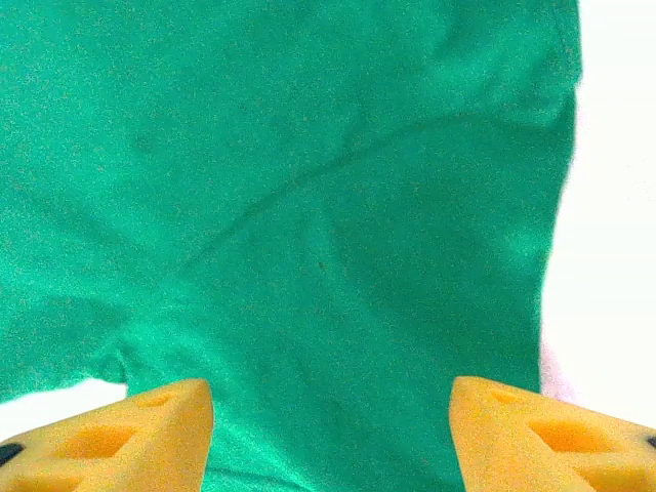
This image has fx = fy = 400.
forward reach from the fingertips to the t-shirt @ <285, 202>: 74 mm.
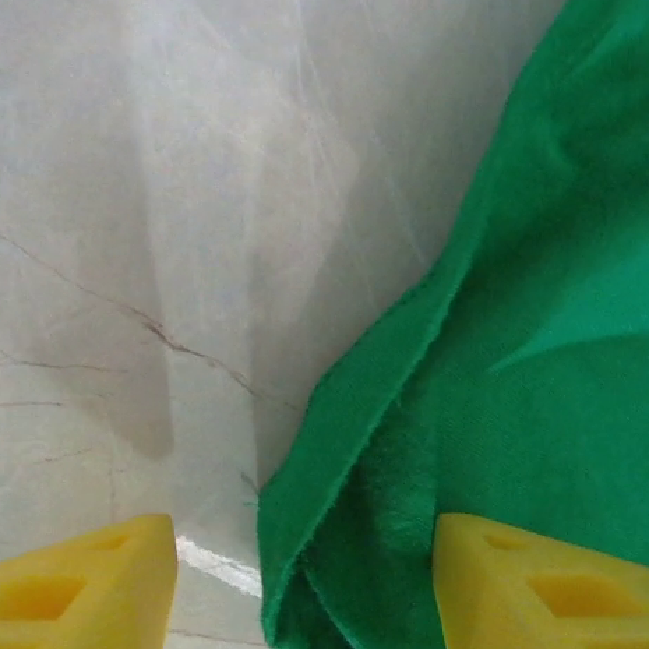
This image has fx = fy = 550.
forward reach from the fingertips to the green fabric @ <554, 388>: 21 mm.
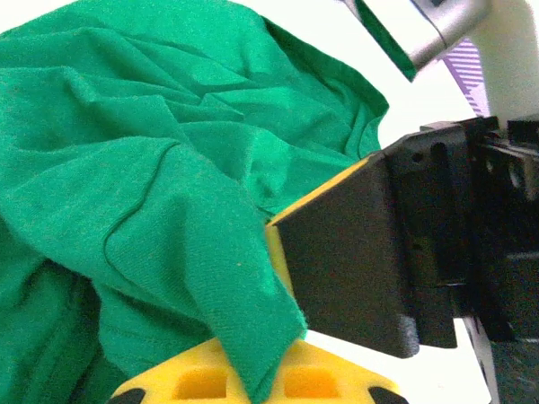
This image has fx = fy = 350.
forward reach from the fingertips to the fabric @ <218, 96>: 195 mm.
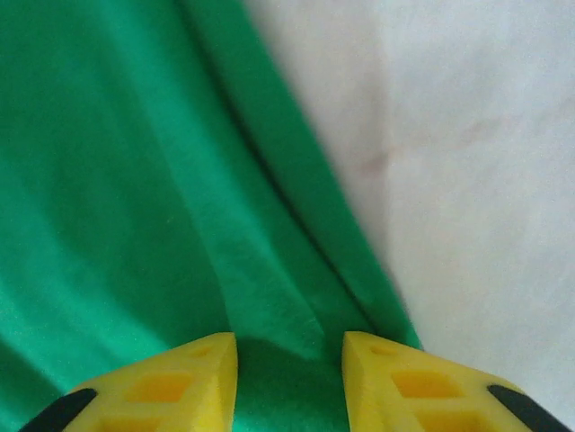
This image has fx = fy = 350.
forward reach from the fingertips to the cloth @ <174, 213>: 12 mm.
